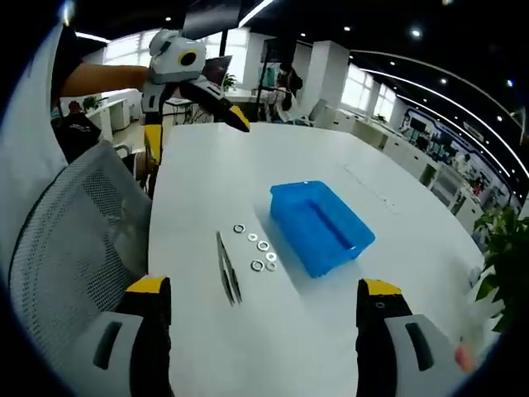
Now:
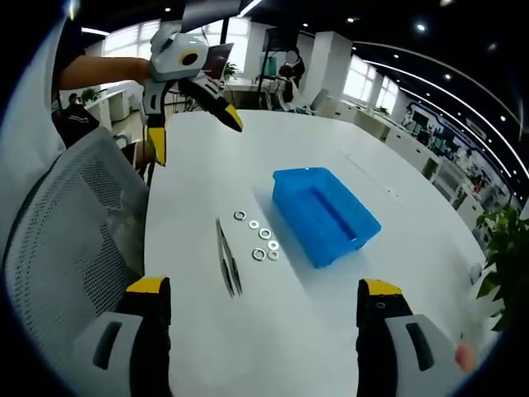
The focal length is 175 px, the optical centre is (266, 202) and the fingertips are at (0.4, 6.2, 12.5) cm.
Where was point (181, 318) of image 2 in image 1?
[182, 323]
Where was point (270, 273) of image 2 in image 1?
[269, 283]
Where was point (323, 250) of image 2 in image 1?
[319, 260]
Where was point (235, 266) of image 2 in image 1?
[234, 276]
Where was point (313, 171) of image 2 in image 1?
[309, 185]
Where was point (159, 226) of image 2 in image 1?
[161, 237]
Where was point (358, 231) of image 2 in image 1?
[353, 241]
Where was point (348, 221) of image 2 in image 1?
[343, 232]
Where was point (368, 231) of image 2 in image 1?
[362, 242]
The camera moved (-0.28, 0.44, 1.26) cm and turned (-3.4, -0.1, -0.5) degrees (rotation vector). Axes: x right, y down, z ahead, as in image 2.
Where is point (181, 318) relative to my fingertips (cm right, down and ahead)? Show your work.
Same point in image 1: (182, 323)
Lens distortion: too large to triangulate
Depth by eye ≈ 14.7 cm
Right of the camera ≈ -9.5 cm
Down from the camera ≈ 12.9 cm
Offset = (right, down, depth) − fingertips = (-9.5, 12.9, 14.7) − (0.4, 6.2, 12.5) = (-9.9, 6.7, 2.2) cm
Between the fingers? no
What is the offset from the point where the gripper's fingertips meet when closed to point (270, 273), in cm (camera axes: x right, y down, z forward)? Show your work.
Same point in image 1: (269, 283)
Lens distortion: small
Corrected for the turn = (269, 283) rotated by (3.4, 0.1, 0.5) degrees = (269, 271)
Shift in y = 271 − 273 = -2 px, too small to triangulate
Depth by eye ≈ 21.2 cm
Right of the camera ≈ 0.6 cm
Down from the camera ≈ 9.1 cm
Offset = (right, down, depth) − fingertips = (0.6, 9.1, 21.2) − (0.4, 6.2, 12.5) = (0.2, 2.9, 8.7) cm
Between the fingers? no
